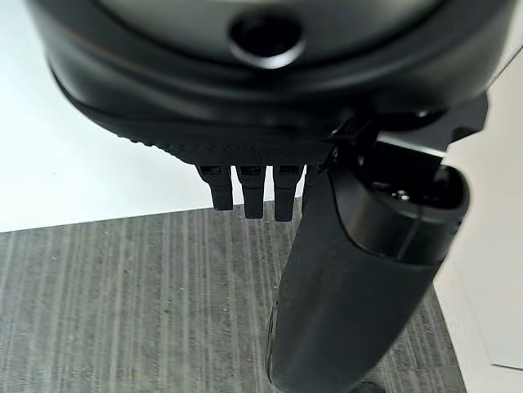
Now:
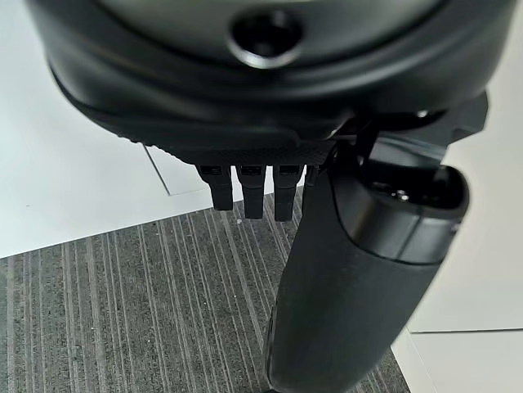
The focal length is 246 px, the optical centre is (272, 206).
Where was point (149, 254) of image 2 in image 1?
[231, 233]
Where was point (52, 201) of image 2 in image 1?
[167, 178]
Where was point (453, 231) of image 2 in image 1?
on the gripper
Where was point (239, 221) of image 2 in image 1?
hidden
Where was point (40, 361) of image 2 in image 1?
[138, 307]
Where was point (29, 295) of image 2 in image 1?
[135, 251]
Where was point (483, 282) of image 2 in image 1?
out of view
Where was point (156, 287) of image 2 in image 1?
[234, 264]
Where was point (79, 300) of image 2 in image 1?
[173, 262]
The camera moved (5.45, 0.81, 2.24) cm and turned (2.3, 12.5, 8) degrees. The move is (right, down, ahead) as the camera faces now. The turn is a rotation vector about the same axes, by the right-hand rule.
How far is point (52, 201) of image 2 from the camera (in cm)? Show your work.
In image 1: (167, 178)
Lens distortion: small
Corrected for the turn = (167, 178) rotated by (-2.3, -12.5, -8) degrees = (94, 206)
Disparity in x = 94 - 52 = 42 px
Pixels from centre = 94 - 272 = -178 px
Depth = (focal length * move right - pixels from centre * move ahead) / disparity = (246 * 5.45 - (-178) * 2.24) / 42 = (1340.7 - (-398.72)) / 42 = 1739.42 / 42 = 41.4 cm
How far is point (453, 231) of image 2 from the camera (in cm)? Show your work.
In image 1: it moves with the camera, so can't triangulate
Estimated depth: about 5.4 cm
